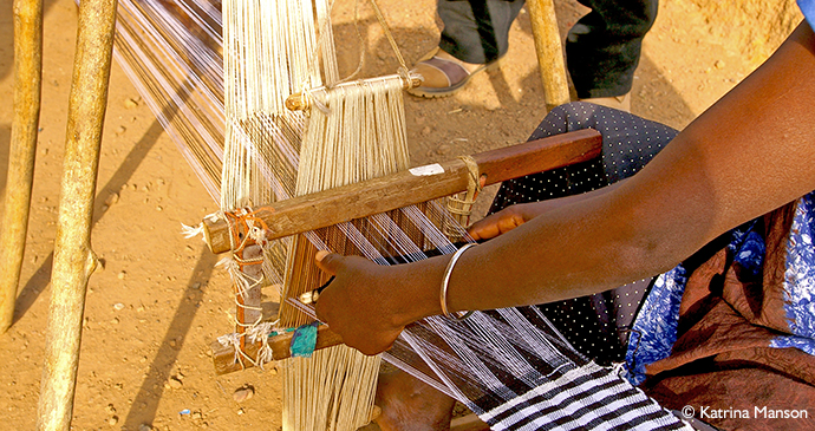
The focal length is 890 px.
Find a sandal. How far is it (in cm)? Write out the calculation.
Location: (444, 76)
Edge pixels: (408, 90), (497, 64)
Span in pixels = √((497 - 408)² + (90 - 64)²) = 93 px
Real span ≈ 19.1 cm
Depth = focal length · real span / span in pixels = 890 · 19.1 / 93 = 182.8 cm
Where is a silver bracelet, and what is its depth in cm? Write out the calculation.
Location: (448, 282)
Edge pixels: (449, 318), (456, 250)
Span in pixels = √((456 - 449)² + (318 - 250)²) = 68 px
Real span ≈ 5.9 cm
Depth = focal length · real span / span in pixels = 890 · 5.9 / 68 = 77.2 cm
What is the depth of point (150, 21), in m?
1.07
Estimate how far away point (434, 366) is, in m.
0.91
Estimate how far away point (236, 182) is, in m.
0.87
